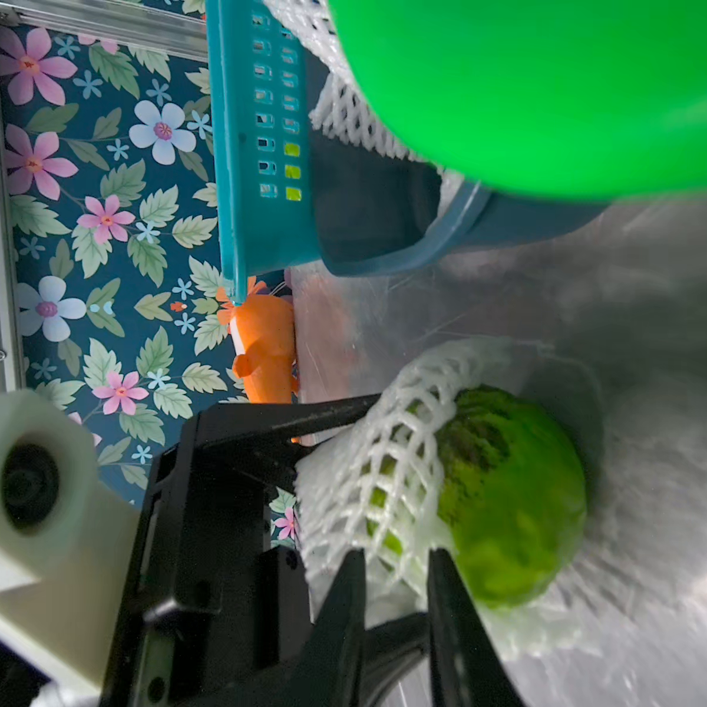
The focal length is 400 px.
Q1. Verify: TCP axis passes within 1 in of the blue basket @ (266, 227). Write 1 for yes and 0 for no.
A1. 0

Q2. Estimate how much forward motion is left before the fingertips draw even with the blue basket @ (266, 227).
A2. ~143 mm

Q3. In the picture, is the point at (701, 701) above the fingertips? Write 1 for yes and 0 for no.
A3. 0

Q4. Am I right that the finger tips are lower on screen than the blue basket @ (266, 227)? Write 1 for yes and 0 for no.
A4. 1

